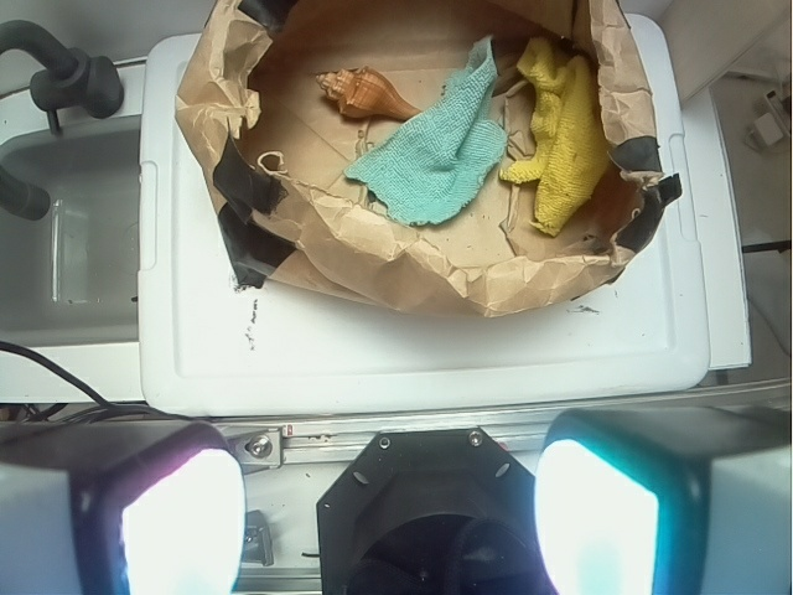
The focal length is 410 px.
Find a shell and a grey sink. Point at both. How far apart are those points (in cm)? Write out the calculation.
Shell: pixel (364, 96), depth ≈ 27.8 cm
Grey sink: pixel (70, 236), depth ≈ 33.3 cm
Gap across the image ≈ 26.8 cm
Depth gap = 33.3 - 27.8 = 5.5 cm
Distance = √(gap across the image² + depth gap²) = √(26.8² + 5.5²) = 27.4 cm
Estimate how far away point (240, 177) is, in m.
0.181
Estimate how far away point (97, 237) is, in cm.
33.3
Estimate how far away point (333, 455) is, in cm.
28.9
